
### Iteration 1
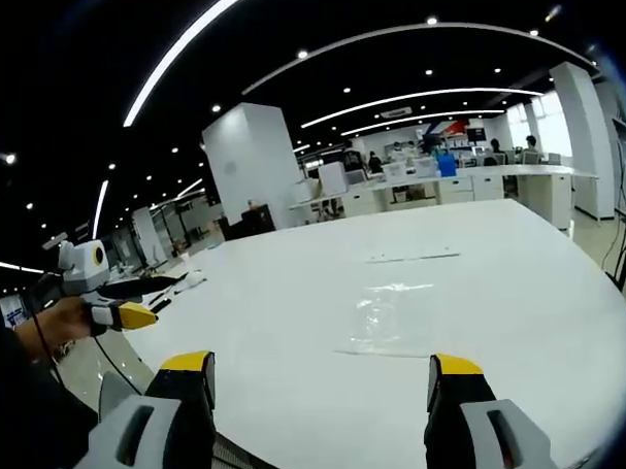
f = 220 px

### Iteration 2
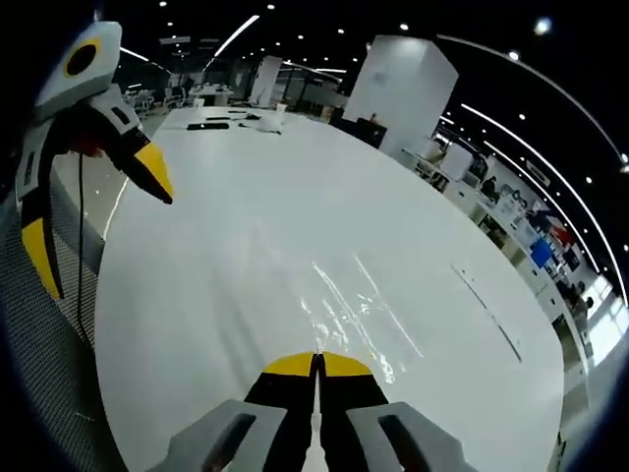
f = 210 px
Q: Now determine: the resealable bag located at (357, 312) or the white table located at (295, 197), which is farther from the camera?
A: the white table
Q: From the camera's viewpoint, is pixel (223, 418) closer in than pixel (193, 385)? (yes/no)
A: yes
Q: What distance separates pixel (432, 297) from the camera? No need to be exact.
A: approx. 0.3 m
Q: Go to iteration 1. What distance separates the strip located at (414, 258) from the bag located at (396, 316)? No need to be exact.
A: approx. 0.3 m
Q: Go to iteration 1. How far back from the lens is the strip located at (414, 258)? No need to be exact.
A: approx. 0.6 m
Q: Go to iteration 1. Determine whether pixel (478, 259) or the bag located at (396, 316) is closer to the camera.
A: the bag located at (396, 316)
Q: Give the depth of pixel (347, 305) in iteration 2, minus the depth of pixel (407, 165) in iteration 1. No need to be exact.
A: -2.2 m
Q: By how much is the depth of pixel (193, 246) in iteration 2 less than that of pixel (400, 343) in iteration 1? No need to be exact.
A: 0.1 m
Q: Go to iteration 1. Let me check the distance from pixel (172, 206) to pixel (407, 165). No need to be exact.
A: approx. 6.1 m
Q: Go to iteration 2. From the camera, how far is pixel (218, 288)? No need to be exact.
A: approx. 0.2 m
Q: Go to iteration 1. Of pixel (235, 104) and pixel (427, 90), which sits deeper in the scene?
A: pixel (427, 90)
